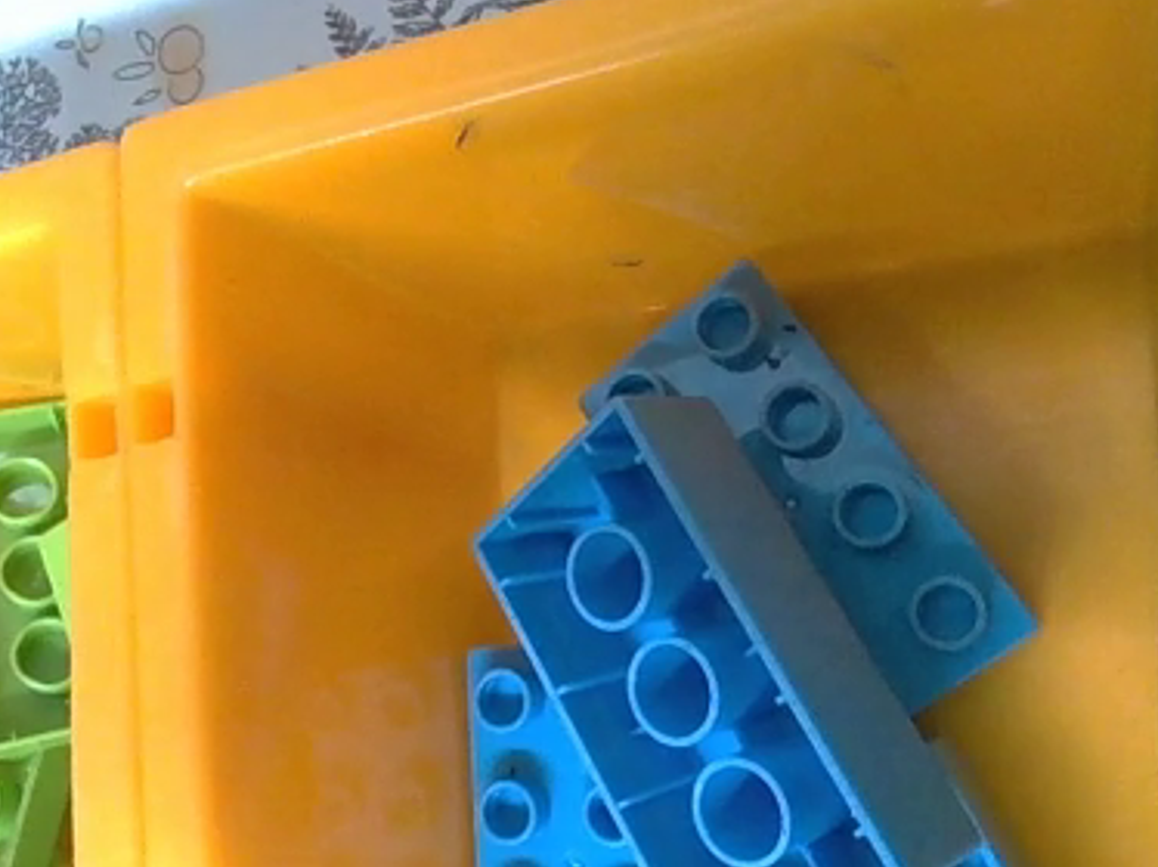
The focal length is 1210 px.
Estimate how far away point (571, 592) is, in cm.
14.9
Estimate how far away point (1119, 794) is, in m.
0.16
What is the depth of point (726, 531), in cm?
13.8
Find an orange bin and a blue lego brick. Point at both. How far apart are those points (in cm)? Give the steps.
Orange bin: pixel (1023, 116), depth: about 12.9 cm
Blue lego brick: pixel (933, 611), depth: about 15.3 cm
Offset across the image: about 5.4 cm
Depth offset = 15.3 - 12.9 = 2.4 cm
Total distance = sqrt(offset across the image^2 + depth offset^2) = sqrt(5.4^2 + 2.4^2) = 5.9 cm
